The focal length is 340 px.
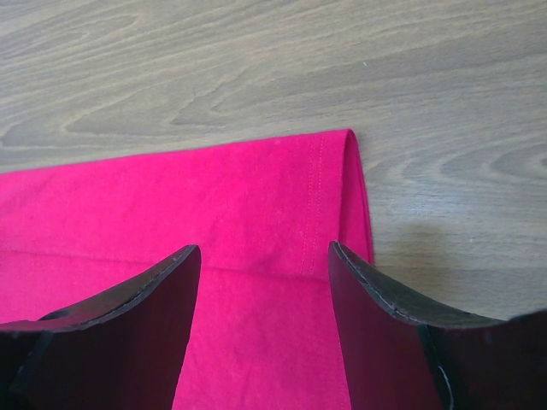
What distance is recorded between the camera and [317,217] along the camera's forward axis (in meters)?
0.216

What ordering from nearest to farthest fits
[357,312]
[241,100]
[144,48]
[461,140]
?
[357,312] → [461,140] → [241,100] → [144,48]

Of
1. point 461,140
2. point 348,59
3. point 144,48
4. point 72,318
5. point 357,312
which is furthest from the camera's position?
point 144,48

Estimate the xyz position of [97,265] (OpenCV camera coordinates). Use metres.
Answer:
(-0.154, 0.050, 0.291)

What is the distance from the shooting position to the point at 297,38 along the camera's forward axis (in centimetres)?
24.2

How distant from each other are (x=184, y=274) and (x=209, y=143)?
0.523ft

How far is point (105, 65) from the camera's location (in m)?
0.318

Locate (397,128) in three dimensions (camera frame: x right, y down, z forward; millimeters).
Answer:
(76, -49, 209)

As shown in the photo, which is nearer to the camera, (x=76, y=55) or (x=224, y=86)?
(x=224, y=86)

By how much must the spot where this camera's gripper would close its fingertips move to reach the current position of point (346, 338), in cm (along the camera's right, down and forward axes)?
(3.0, 2.6, -3.5)

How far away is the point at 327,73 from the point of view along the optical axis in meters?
0.231

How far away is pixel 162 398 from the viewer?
0.325 ft

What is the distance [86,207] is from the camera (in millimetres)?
301

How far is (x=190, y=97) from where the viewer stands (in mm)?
275

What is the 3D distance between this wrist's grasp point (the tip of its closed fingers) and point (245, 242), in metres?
0.087

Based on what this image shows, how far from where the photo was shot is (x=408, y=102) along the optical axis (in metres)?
0.208

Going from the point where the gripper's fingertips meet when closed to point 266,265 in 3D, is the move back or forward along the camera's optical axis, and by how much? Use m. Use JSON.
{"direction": "forward", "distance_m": 0.079}

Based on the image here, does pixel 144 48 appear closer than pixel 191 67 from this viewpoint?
No

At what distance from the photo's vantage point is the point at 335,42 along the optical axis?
0.757 feet

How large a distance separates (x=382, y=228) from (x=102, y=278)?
0.233m

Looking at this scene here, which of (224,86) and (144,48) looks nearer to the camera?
(224,86)

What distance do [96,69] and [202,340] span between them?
0.891 feet

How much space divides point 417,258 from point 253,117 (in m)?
0.148

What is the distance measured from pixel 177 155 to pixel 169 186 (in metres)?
0.026

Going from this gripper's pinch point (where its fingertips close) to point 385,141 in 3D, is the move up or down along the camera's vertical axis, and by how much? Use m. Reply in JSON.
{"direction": "up", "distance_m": 0.061}

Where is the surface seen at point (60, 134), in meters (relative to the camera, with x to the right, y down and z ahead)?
(-0.215, -0.073, 0.335)

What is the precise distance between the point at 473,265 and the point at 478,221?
2.4cm
